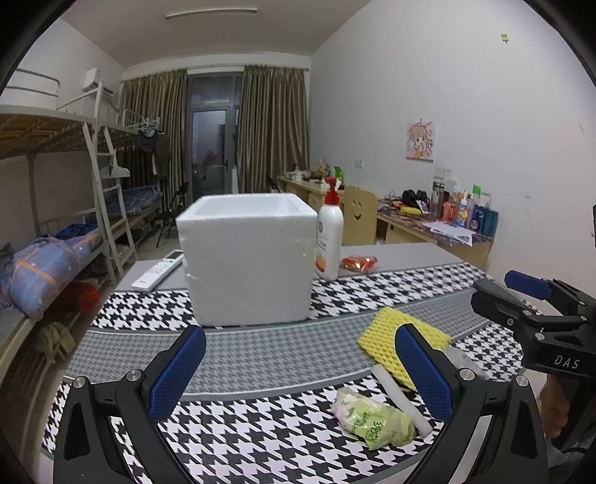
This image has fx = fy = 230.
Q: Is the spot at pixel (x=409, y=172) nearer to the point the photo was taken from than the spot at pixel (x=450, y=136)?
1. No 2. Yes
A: 1
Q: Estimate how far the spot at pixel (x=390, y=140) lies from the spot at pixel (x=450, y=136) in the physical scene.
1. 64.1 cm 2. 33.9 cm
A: 1
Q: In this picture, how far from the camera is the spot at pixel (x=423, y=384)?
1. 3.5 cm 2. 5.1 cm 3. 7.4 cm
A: 3
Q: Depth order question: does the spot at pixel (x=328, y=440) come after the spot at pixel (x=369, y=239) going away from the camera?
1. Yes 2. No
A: 2
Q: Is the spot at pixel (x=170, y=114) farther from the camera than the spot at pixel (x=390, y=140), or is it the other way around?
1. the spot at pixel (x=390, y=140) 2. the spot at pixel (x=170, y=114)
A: 2
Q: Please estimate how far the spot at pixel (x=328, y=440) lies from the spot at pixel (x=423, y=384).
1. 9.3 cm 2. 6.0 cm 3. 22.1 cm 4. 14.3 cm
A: 4
